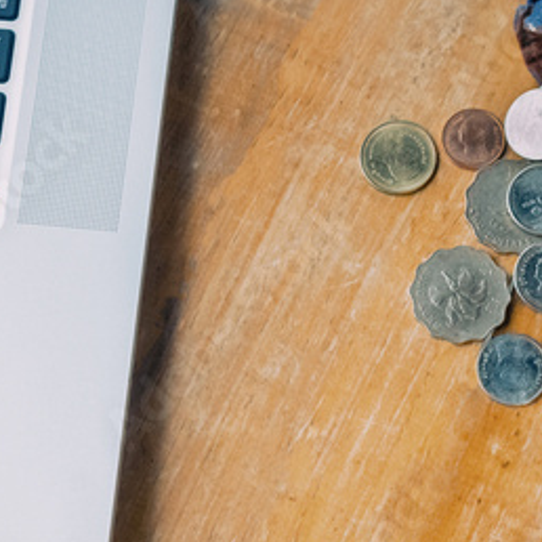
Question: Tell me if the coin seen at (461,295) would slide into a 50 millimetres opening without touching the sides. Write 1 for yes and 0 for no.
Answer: 1

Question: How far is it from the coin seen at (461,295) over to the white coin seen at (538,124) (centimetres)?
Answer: 5.4

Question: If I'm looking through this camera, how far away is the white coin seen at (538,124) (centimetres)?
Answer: 40.0

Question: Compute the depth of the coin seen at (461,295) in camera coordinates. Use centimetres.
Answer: 39.9

